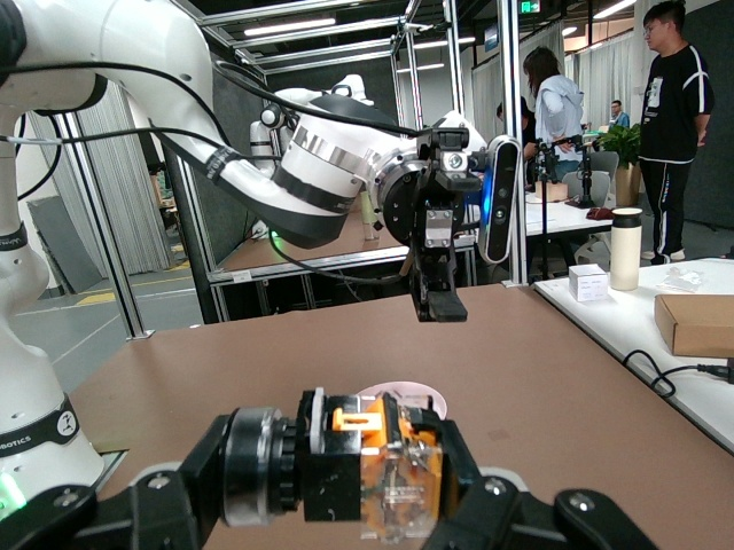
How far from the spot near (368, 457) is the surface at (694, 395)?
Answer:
Roughly 80.9 cm
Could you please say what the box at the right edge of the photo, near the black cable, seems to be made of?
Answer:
It seems to be cardboard.
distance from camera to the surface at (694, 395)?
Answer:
Roughly 72.0 cm
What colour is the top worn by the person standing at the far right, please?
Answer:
The person's top is mostly black.
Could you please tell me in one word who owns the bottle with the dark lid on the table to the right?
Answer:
Unknown
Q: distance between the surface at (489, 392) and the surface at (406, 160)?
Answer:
Roughly 53.1 cm
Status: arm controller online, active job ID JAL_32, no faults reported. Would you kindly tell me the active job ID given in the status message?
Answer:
JAL_32
